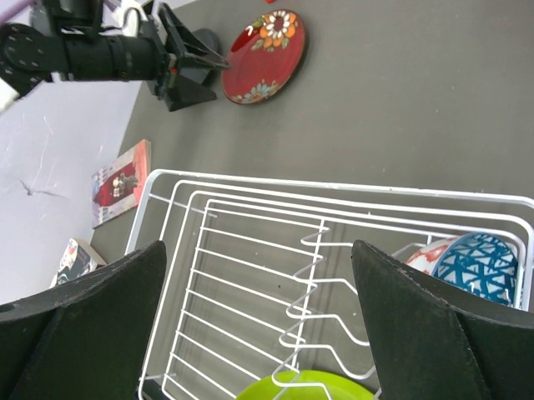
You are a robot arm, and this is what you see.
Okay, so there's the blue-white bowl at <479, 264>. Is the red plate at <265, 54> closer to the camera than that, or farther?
farther
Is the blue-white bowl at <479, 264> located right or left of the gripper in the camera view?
right
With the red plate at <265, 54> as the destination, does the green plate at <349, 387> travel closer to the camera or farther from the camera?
farther
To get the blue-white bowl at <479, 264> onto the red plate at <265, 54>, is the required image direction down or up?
up
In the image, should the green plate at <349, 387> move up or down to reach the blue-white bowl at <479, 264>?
up
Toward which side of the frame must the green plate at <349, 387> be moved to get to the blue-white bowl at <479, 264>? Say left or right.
right
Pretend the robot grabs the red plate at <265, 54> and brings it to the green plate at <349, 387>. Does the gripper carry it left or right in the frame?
right
